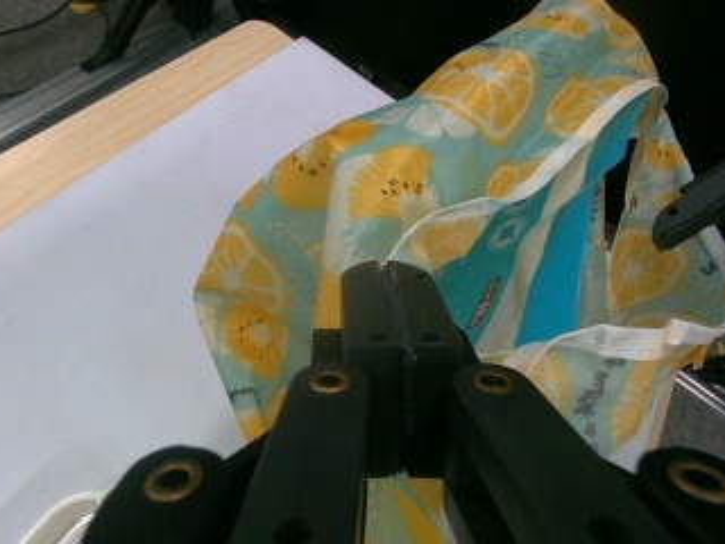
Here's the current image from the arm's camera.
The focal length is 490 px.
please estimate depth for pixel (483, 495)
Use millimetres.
68 mm
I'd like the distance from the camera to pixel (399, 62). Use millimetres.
1426 mm
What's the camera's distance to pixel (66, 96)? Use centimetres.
116.8 cm
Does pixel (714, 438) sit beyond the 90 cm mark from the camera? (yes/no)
Yes
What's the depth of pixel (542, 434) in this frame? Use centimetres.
6.2 cm
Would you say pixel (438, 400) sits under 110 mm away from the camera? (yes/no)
Yes
